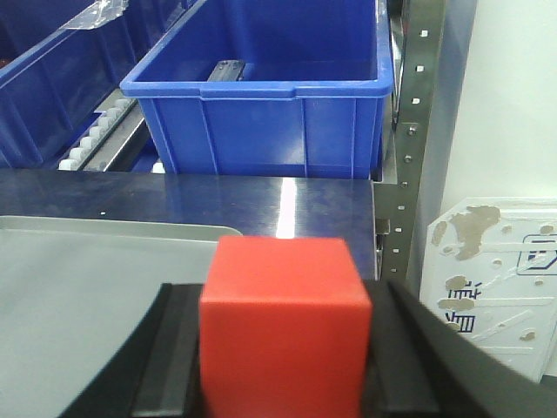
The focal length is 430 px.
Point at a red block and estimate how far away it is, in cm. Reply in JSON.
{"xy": [285, 305], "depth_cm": 8.1}
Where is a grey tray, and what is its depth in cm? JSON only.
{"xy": [80, 279], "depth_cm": 44.9}
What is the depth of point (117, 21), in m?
0.935
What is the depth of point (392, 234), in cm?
75.5
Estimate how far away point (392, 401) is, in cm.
7.2
